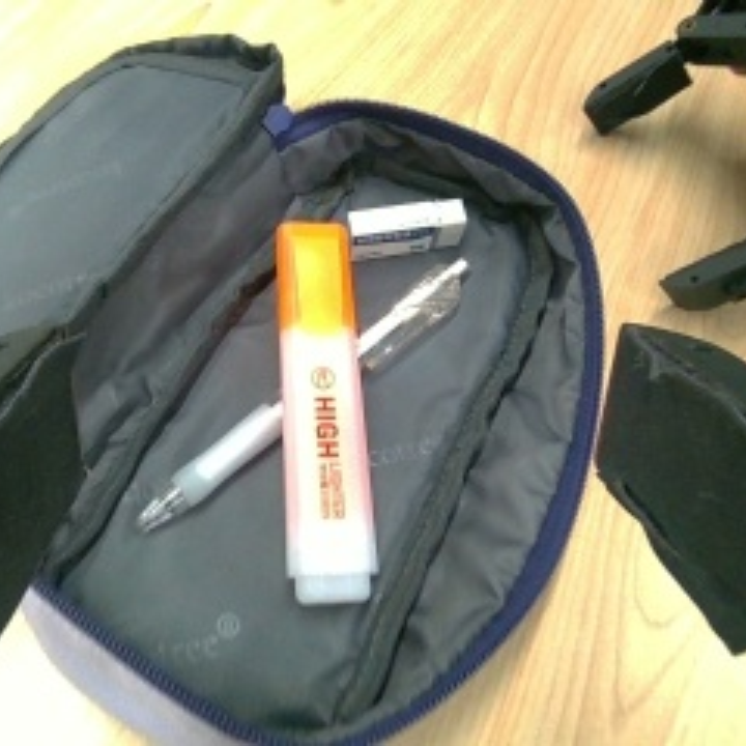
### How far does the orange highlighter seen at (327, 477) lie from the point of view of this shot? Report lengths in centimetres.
19.5 centimetres

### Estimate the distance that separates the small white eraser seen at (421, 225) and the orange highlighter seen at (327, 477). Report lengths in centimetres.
10.2 centimetres

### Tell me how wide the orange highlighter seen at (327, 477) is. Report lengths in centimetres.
2.3 centimetres

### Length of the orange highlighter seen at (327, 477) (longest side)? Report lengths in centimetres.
12.1 centimetres

